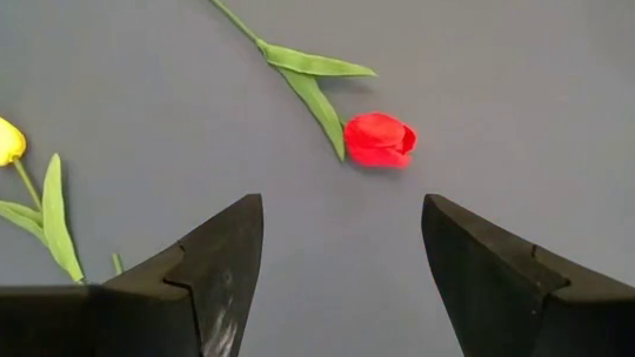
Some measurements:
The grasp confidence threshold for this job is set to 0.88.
How broad is the red tulip located at (381, 136)? [centimetres] No need to be exact. Write numbers in words.
=> Five centimetres.
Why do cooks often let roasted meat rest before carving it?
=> Resting helps the meat hold on to its juices when it is cut.
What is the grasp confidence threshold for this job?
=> The grasp confidence threshold is 0.88.
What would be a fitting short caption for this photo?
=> Gripper above artificial-looking tulips
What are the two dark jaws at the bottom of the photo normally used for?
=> Grasping and picking up objects
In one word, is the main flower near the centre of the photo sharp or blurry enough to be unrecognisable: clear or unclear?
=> Clear
